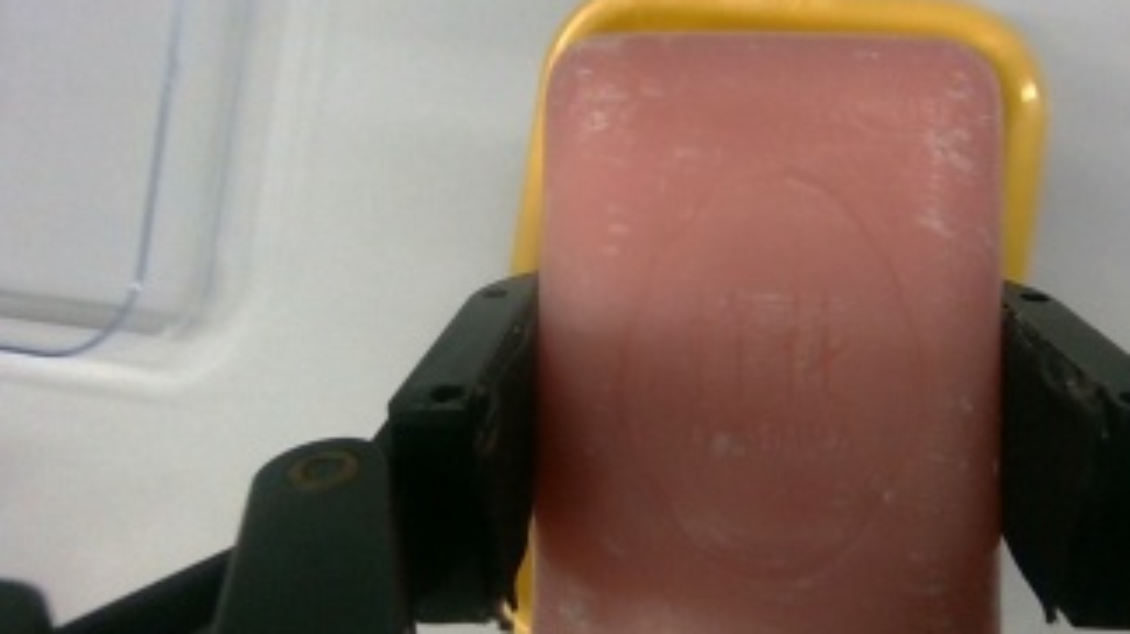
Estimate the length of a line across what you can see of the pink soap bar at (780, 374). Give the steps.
Physical size ~ 4.8 cm
Edges: (540, 374), (995, 374)
Size in the image = 995 - 540 = 455 px
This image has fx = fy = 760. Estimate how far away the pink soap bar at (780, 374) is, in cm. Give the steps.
Distance from the camera = focal length * physical size / size in the image = 760 * 4.8 / 455 = 8.0 cm
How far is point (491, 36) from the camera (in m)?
0.190
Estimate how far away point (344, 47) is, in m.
0.196
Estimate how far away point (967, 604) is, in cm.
7.9
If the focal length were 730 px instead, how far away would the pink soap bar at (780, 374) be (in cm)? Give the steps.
Distance from the camera = focal length * physical size / size in the image = 730 * 4.8 / 455 = 7.7 cm
